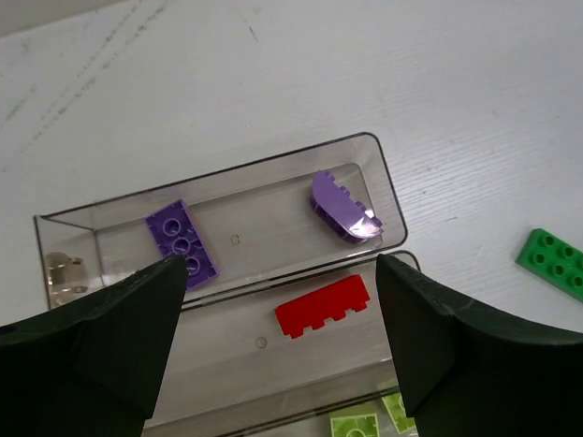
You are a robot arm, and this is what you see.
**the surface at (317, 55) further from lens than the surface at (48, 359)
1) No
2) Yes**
2

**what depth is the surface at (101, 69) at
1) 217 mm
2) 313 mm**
2

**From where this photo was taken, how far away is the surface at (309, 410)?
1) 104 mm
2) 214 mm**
2

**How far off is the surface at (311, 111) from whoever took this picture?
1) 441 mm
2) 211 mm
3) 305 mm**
3

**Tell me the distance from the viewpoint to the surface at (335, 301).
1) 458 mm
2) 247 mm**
2

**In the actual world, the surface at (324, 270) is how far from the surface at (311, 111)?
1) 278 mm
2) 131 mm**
2

